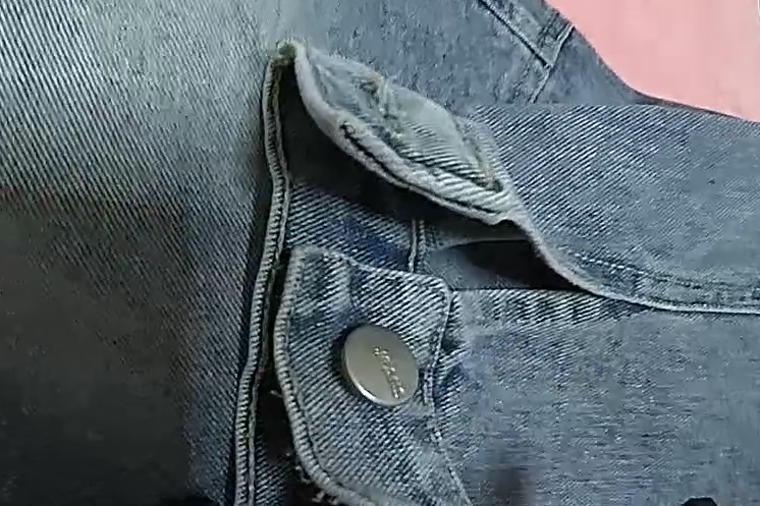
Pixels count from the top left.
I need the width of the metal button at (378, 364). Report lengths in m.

0.018 meters.

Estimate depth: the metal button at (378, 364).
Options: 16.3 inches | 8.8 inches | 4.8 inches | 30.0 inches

4.8 inches

